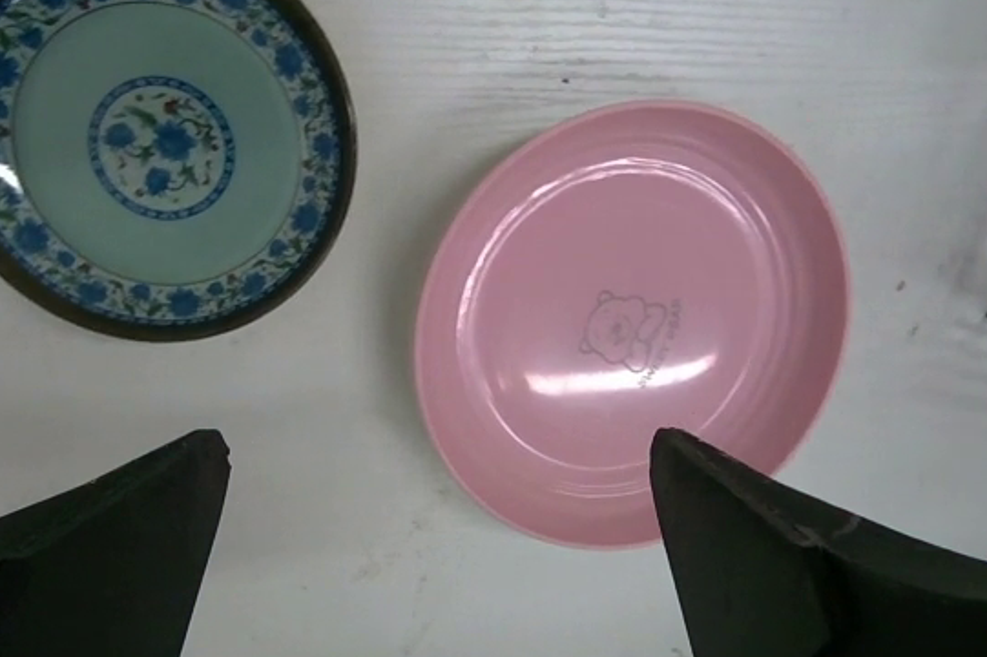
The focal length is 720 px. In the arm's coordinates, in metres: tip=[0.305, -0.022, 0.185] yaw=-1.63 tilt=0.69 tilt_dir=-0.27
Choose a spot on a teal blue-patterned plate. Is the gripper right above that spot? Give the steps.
Teal blue-patterned plate: at (141, 128)
Where the gripper would land: (381, 319)
Gap right in the picture ≈ -0.090 m
Gap up in the picture ≈ 0.079 m
Picture right, in the arm's axes = (cos(yaw), sin(yaw)) = (cos(-1.63), sin(-1.63)) = (-0.059, -0.998)
Picture up, in the arm's axes = (-sin(yaw), cos(yaw)) = (0.998, -0.059)
Move = gap right * picture right + gap up * picture up = -0.090 * (-0.059, -0.998) + 0.079 * (0.998, -0.059) = (0.084, 0.085) m
Target = tip + move = (0.305, -0.022) + (0.084, 0.085) = (0.389, 0.063) m
Distance to move = sqrt(0.084^2 + 0.085^2) = 0.120 m
Lined up (within 0.02 m)? 0.120 >= 0.02, so no
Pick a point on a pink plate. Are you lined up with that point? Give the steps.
Pink plate: at (630, 320)
Where the gripper would land: (381, 319)
Gap right in the picture ≈ 0.115 m
Gap up in the picture ≈ -0.003 m
Picture right, in the arm's axes = (cos(yaw), sin(yaw)) = (cos(-1.63), sin(-1.63)) = (-0.059, -0.998)
Picture up, in the arm's axes = (-sin(yaw), cos(yaw)) = (0.998, -0.059)
Move = gap right * picture right + gap up * picture up = 0.115 * (-0.059, -0.998) + (-0.003) * (0.998, -0.059) = (-0.010, -0.115) m
Target = tip + move = (0.305, -0.022) + (-0.010, -0.115) = (0.295, -0.137) m
Distance to move = sqrt((-0.010)^2 + (-0.115)^2) = 0.115 m
Lined up (within 0.02 m)? 0.115 >= 0.02, so no
